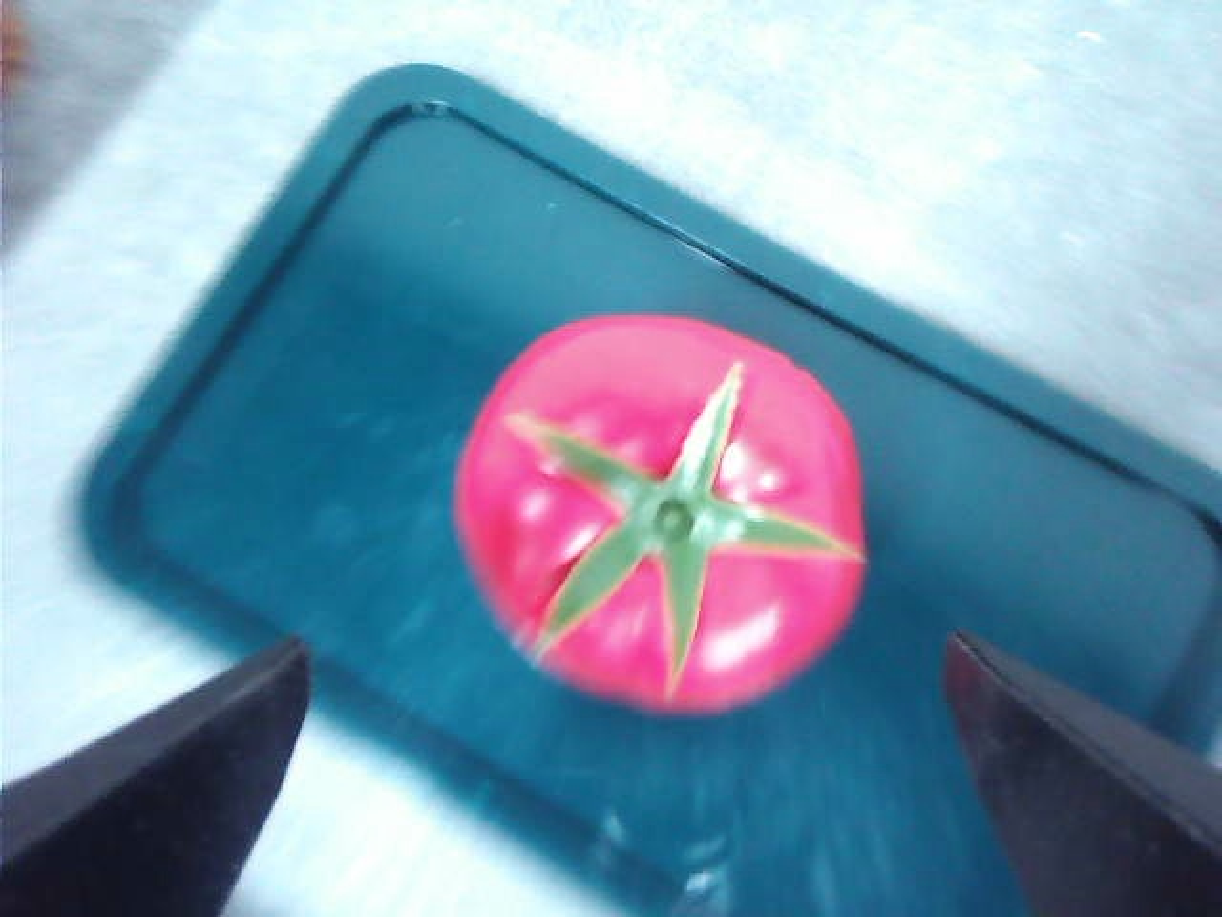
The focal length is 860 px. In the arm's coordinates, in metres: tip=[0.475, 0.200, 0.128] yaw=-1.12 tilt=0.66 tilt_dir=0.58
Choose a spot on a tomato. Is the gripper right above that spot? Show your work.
Tomato: pixel (659, 512)
Going straight down, the gripper lands at: (645, 670)
Error right in the image ~ 0.003 m
Error up in the image ~ 0.025 m
Image right, in the arm's axes = (cos(yaw), sin(yaw)) = (cos(-1.12), sin(-1.12)) = (0.436, -0.900)
Image up, in the arm's axes = (-sin(yaw), cos(yaw)) = (0.900, 0.436)
Move = error right * image right + error up * image up = 0.003 * (0.436, -0.900) + 0.025 * (0.900, 0.436) = (0.024, 0.008) m
Goal = tip + move = (0.475, 0.200) + (0.024, 0.008) = (0.499, 0.208) m
Distance to move = sqrt(0.024**2 + 0.008**2) = 0.025 m
Lined up (within 0.02 m)? 0.025 >= 0.02, so no
